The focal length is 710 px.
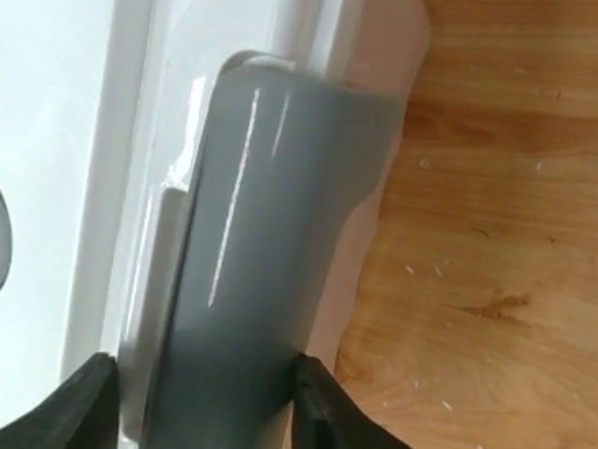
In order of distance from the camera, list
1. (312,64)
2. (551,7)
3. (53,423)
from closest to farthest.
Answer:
(53,423)
(312,64)
(551,7)

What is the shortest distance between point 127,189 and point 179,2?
0.119ft

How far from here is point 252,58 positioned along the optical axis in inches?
4.78

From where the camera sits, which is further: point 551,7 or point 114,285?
point 551,7

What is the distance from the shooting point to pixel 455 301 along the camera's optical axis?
0.269 metres

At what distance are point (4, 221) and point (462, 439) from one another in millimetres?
196

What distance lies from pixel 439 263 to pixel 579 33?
0.090m

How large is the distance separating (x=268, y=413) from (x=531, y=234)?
0.153 m

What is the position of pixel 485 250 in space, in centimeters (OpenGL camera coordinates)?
(6.7, -1.0, -26.3)

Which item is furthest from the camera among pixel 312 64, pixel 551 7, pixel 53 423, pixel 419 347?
pixel 419 347

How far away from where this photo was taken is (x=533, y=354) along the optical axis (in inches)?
10.22

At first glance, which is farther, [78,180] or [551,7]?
[551,7]

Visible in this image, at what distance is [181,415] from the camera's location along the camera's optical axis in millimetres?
131

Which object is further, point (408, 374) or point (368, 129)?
point (408, 374)

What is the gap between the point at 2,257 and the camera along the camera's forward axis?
0.497 ft

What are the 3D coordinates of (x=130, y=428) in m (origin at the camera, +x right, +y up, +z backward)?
(-0.034, -0.041, -0.137)

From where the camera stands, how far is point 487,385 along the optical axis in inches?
10.53

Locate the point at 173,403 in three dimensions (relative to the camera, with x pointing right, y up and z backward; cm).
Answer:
(-2.4, -3.4, -13.1)

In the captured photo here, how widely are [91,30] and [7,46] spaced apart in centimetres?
2.3

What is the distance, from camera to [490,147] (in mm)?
259

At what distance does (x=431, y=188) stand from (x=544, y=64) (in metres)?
0.056

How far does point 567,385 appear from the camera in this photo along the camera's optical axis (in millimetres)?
256

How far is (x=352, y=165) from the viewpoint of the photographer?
128 mm
